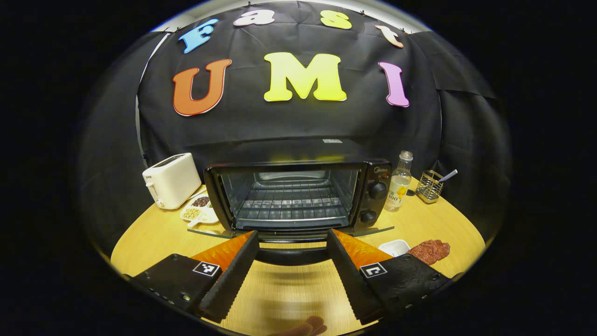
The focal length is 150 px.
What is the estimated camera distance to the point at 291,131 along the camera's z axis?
0.555 meters

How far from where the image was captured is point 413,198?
1.242ft

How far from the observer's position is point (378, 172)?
0.215 m

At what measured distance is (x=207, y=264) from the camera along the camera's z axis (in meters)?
0.064

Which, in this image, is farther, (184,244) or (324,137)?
(324,137)

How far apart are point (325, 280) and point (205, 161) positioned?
0.621 m

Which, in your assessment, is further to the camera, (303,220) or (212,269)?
(303,220)

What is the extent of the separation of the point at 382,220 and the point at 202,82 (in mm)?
851

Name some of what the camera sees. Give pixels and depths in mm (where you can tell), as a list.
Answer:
- bottle (399, 183): 303 mm
- food (429, 251)
- toaster (171, 179): 337 mm
- oven (299, 193)
- small white dish (394, 246): 207 mm

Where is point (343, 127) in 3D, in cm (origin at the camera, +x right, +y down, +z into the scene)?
(18.8, -19.9, 55.7)

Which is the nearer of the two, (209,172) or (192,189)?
(209,172)

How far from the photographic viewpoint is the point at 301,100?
515 mm

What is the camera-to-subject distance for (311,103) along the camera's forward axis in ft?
1.710

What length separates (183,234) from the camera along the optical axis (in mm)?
268

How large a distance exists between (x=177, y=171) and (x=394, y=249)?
2.058 feet

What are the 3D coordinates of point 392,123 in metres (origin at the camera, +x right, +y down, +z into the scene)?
(0.428, -0.239, 0.542)

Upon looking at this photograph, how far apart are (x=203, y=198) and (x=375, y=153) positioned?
0.706 m

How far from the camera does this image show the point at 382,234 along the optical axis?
27.3 cm
